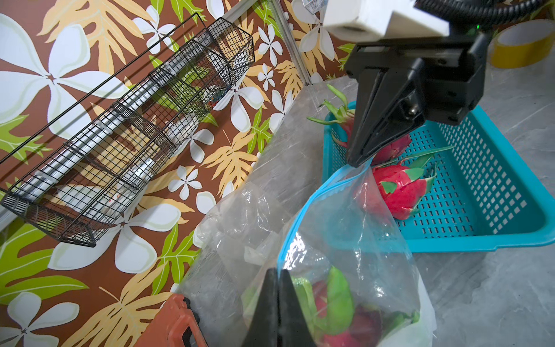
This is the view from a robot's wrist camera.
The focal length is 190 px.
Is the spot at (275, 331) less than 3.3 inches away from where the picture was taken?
Yes.
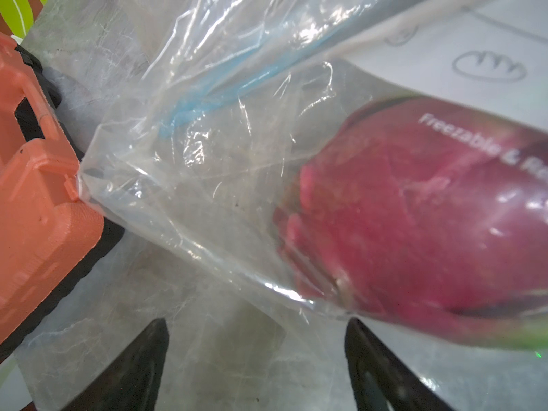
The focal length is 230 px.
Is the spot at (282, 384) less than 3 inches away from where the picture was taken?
No.
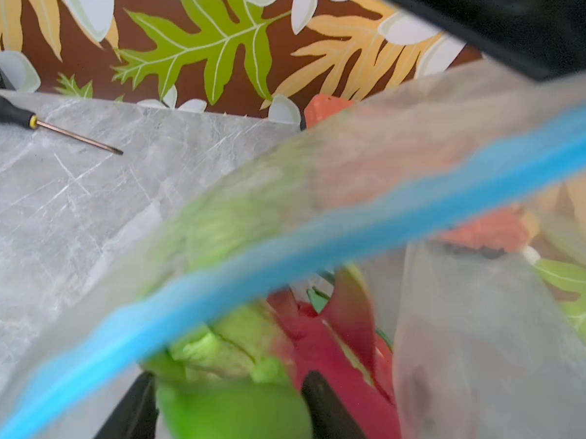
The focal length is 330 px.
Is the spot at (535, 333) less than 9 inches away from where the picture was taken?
No.
